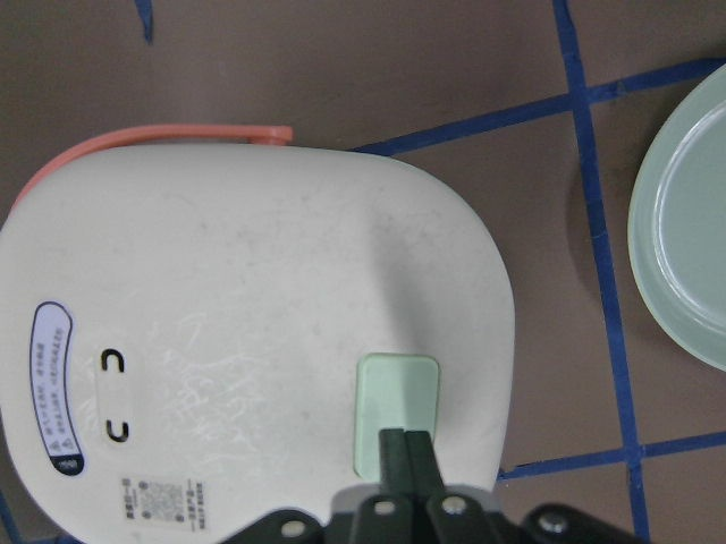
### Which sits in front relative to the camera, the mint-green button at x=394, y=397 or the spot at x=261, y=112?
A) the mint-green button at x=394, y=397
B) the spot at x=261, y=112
A)

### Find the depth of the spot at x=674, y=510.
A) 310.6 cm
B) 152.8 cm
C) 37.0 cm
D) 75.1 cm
C)

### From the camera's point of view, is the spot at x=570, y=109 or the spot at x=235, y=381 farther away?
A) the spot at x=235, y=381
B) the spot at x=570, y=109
B)

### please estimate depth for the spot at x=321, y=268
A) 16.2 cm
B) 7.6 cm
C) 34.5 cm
A)

